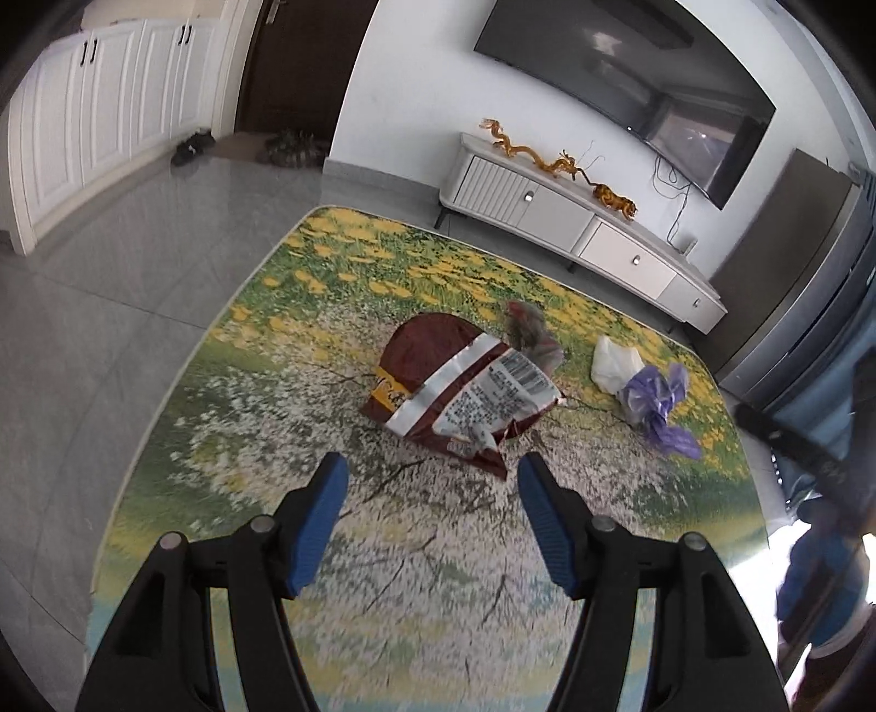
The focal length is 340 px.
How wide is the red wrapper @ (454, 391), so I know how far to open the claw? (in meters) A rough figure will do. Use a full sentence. The real width of the red wrapper @ (454, 391) is roughly 0.09 m.
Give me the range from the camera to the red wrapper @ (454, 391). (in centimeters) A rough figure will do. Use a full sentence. Seen from the camera, the red wrapper @ (454, 391) lies at a depth of 18 cm.
